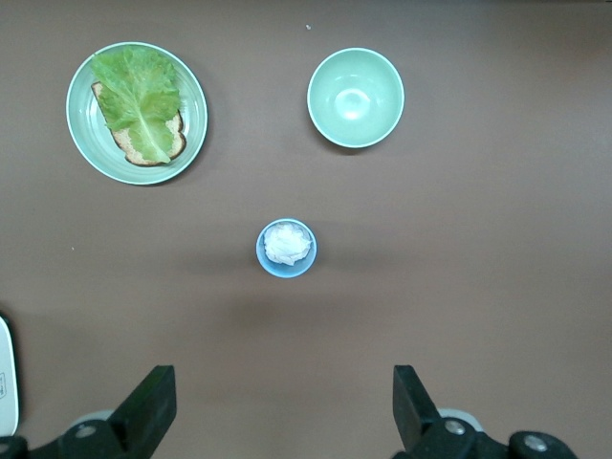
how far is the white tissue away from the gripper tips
0.362 metres

